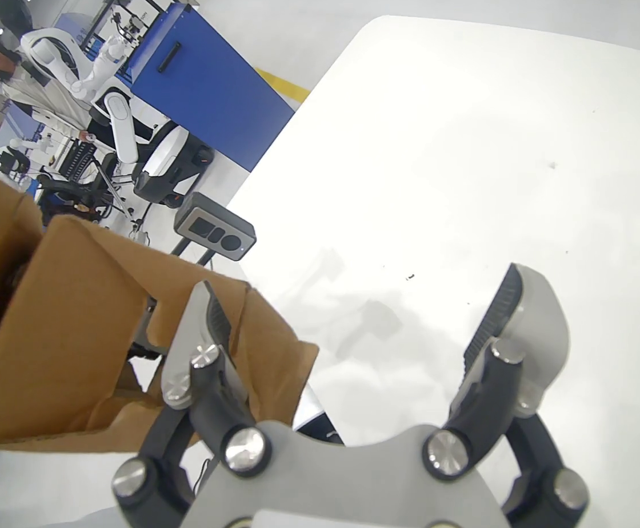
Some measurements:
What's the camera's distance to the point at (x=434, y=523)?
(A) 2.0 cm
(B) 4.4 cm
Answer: B
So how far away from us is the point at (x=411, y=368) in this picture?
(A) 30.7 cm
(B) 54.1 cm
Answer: A
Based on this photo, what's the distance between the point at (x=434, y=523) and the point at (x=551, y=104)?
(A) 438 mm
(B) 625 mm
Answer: A
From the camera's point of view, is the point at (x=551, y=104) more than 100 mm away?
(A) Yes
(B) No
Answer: A
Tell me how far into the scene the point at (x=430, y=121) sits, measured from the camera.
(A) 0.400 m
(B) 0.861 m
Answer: A
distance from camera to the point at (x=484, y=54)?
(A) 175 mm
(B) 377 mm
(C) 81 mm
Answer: B
